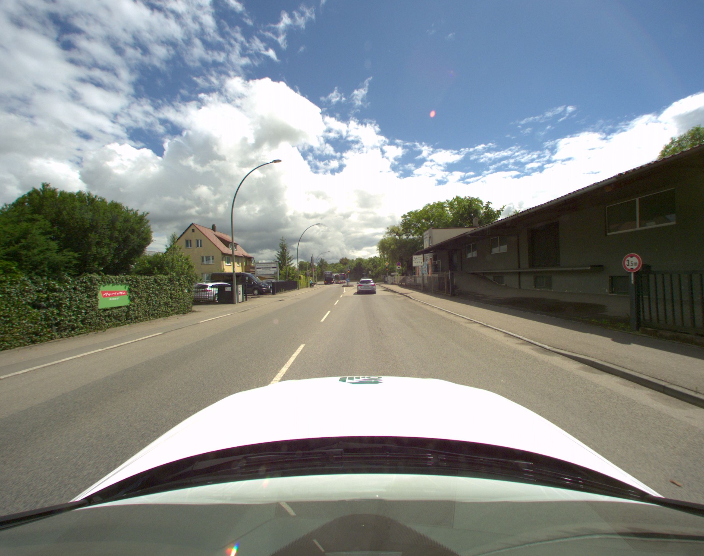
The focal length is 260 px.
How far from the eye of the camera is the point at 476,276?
23511 millimetres

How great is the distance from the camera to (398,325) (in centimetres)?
851

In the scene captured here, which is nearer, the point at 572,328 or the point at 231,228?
the point at 572,328

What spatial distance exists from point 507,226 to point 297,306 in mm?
12949

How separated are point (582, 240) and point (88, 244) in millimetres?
20405

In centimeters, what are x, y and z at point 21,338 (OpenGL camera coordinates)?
(-862, -157, -678)

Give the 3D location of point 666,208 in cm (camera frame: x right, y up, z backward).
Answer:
(1132, 244, -963)

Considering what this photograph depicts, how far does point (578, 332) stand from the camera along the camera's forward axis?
6.29 metres

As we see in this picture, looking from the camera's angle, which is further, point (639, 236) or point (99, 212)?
point (639, 236)

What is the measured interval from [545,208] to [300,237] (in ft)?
111

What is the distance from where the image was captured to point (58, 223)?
321 inches

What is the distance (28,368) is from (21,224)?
4.63 meters

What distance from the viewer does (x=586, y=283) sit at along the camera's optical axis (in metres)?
12.9

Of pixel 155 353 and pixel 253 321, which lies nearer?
pixel 155 353

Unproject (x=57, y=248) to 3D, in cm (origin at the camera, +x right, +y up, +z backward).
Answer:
(-863, 79, -760)

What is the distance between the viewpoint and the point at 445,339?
21.3ft

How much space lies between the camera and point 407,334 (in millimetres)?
7119

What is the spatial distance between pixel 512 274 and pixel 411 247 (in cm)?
3459

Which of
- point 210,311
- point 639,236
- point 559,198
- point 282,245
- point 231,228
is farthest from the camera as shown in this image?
point 282,245

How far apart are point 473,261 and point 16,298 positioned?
27.5m

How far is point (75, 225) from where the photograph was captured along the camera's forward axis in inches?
321

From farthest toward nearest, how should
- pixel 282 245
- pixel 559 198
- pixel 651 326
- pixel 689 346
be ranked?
1. pixel 282 245
2. pixel 559 198
3. pixel 651 326
4. pixel 689 346

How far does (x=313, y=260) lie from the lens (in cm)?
7655
